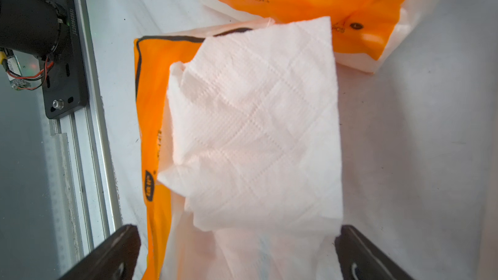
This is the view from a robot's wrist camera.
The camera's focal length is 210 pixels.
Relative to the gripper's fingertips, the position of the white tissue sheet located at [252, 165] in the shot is higher.
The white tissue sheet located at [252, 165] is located 1.4 inches from the end effector's fingertips.
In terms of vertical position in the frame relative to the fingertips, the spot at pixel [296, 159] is further up.
